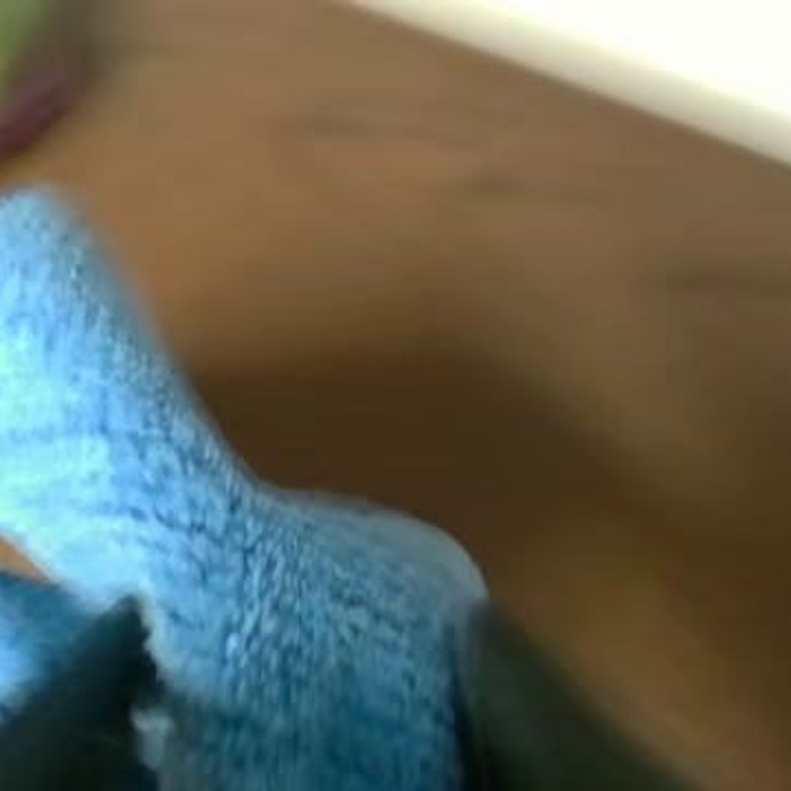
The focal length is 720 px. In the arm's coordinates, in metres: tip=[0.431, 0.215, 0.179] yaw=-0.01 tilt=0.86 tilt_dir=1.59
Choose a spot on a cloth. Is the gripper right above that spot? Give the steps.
Cloth: at (302, 596)
Spot straight below the gripper: (306, 654)
Offset right in the image ≈ -0.001 m
Offset up in the image ≈ 0.006 m
Image right, in the arm's axes = (cos(yaw), sin(yaw)) = (cos(-0.01), sin(-0.01)) = (1.000, -0.010)
Image up, in the arm's axes = (-sin(yaw), cos(yaw)) = (0.010, 1.000)
Move = offset right · image right + offset up · image up = -0.001 · (1.000, -0.010) + 0.006 · (0.010, 1.000) = (-0.001, 0.006) m
Goal = tip + move = (0.431, 0.215) + (-0.001, 0.006) = (0.430, 0.221) m
Length of the move = √((-0.001)² + 0.006²) = 0.006 m
Lined up (within 0.02 m)? 0.006 < 0.02, so yes
